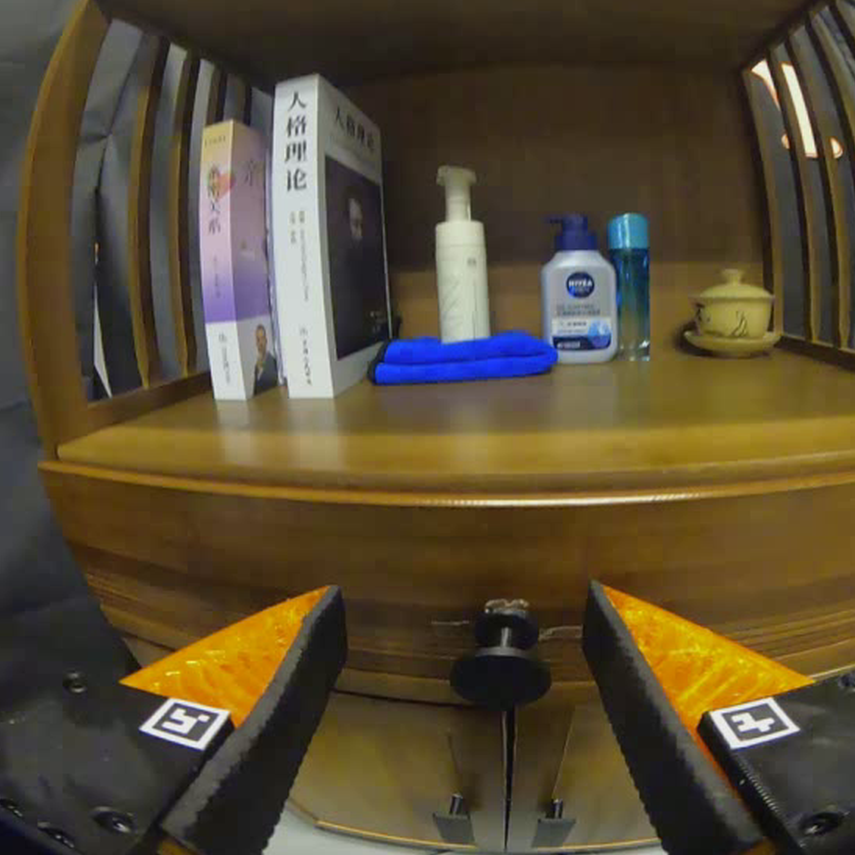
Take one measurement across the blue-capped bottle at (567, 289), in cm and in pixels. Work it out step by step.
True size ~ 6.1 cm
Edge pixels: (541, 290), (616, 289)
Apparent size = sqrt((616 - 541)**2 + (290 - 289)**2) = 75 px
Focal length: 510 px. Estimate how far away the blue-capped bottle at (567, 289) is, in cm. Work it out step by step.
Distance = focal length * true size / apparent size = 510 * 6.1 / 75 = 41.5 cm
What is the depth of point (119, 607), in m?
0.23
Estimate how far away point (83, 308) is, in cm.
63.5
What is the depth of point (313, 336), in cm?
33.3
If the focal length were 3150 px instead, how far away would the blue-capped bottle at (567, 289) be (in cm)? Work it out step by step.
Distance = focal length * true size / apparent size = 3150 * 6.1 / 75 = 256.2 cm
